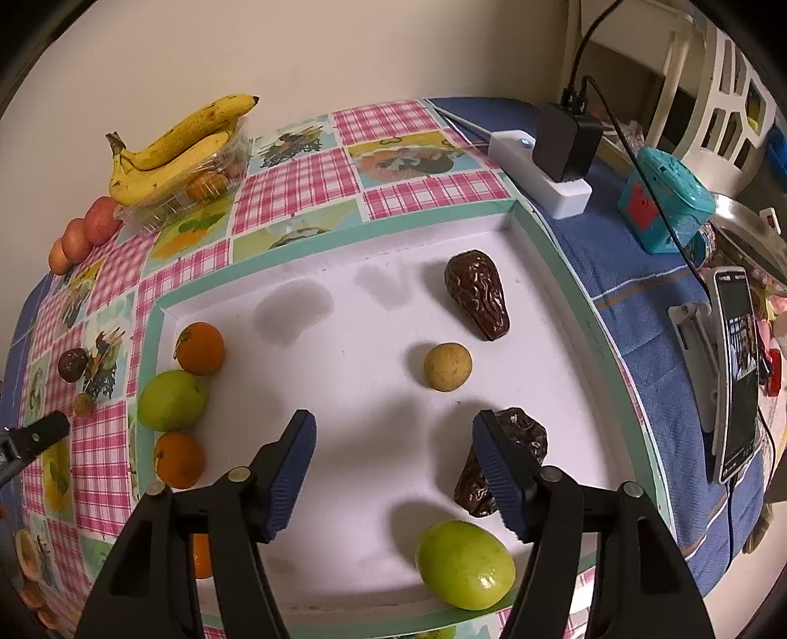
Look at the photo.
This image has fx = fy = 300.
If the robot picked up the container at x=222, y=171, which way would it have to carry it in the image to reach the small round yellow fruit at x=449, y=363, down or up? Down.
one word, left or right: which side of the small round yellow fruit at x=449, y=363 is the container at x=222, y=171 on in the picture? Left.
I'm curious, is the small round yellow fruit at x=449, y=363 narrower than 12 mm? No.
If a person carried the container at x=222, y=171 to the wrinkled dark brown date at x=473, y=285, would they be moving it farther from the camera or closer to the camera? Closer.
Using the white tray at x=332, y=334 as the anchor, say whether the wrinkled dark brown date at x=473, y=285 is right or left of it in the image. Right.
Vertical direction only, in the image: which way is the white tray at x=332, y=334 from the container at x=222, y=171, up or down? Down.
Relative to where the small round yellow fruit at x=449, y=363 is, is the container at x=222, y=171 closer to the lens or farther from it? Farther.
